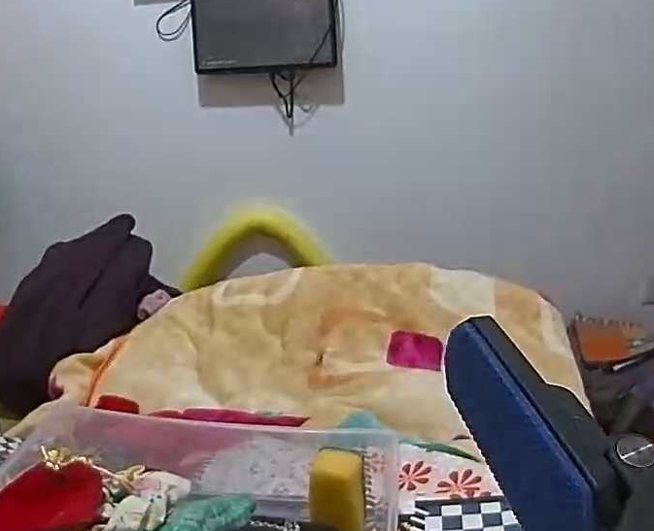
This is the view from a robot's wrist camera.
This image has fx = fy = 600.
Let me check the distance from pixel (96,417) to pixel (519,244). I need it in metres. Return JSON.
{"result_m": 1.530}

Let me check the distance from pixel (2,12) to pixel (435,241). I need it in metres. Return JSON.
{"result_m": 1.529}

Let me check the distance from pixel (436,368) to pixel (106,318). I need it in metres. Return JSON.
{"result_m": 0.563}

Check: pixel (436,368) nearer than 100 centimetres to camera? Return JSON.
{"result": true}

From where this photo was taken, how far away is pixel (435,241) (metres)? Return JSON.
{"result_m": 1.759}

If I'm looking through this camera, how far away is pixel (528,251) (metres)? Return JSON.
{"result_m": 1.760}

